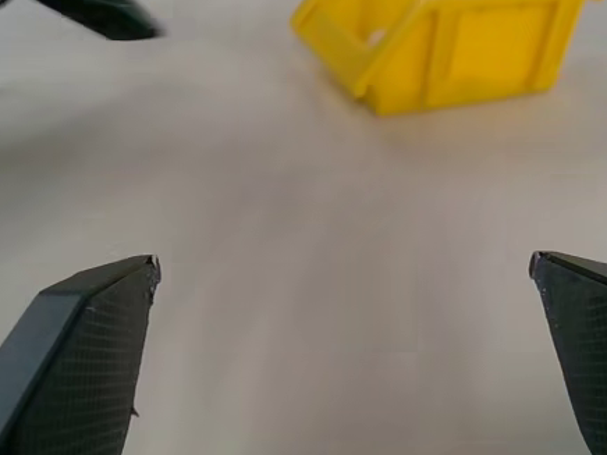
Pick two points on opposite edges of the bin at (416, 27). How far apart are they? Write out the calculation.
True span ≈ 19.3 cm
Opposite edges: (299, 38), (581, 12)
Span in the image = √((581 − 299)² + (38 − 12)²) = 283 px
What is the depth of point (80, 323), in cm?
6.9
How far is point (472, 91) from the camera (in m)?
0.376
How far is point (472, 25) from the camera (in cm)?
33.9
